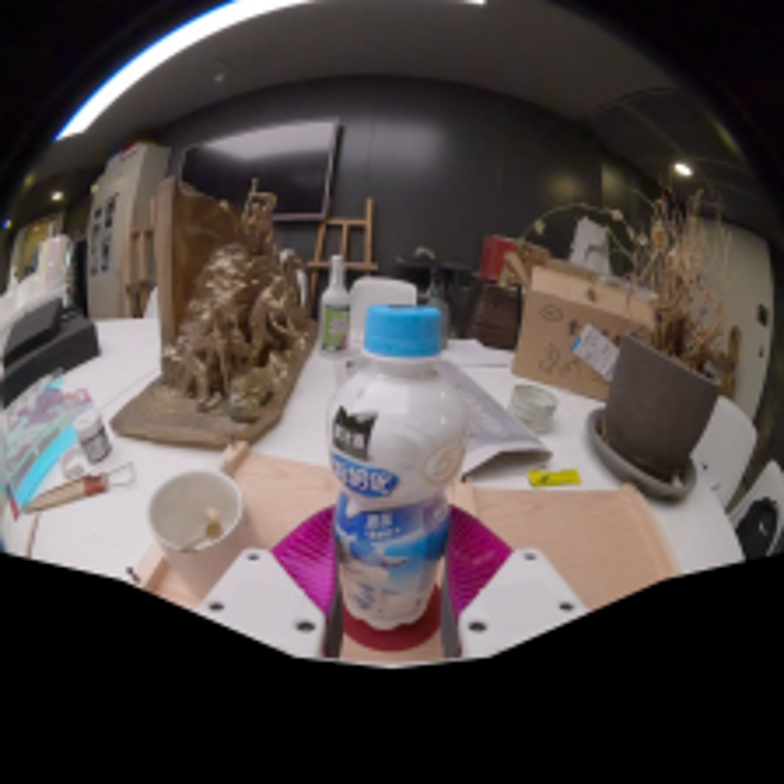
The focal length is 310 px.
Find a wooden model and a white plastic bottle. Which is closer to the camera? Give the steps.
Wooden model: at (239, 334), depth ≈ 40.2 cm
White plastic bottle: at (397, 474), depth ≈ 9.6 cm
Comparison: 9.6 < 40.2
Closer: white plastic bottle
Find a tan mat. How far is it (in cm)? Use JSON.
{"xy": [596, 533], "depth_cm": 27.2}
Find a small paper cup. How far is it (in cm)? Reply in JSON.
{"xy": [194, 519], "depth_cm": 21.7}
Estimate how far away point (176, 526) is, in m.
0.192
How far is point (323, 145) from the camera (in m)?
1.676
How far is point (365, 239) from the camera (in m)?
2.029
